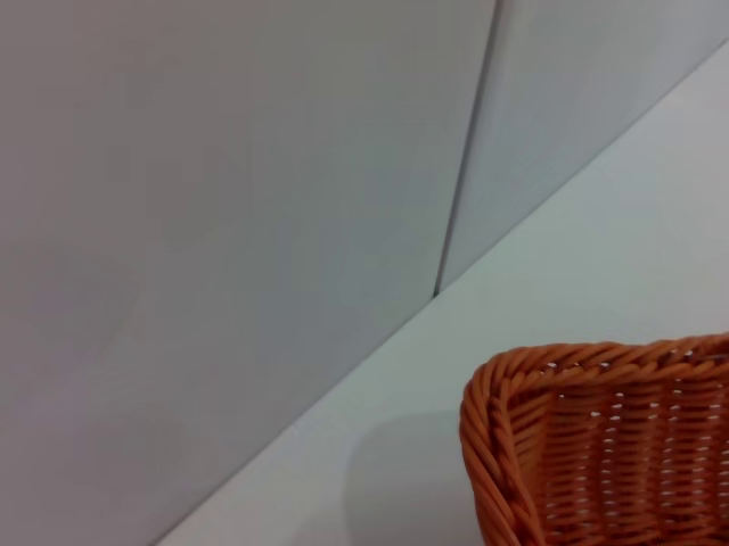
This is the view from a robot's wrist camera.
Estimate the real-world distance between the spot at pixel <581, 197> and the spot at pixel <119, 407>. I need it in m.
0.322 m.
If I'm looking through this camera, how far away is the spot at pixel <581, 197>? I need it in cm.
43.6 cm.
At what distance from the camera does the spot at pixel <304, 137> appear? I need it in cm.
21.1 cm.
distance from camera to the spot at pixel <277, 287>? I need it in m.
0.244 m.
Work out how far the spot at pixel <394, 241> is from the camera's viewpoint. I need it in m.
0.297 m.
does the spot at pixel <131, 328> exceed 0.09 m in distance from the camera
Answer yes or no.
Yes.
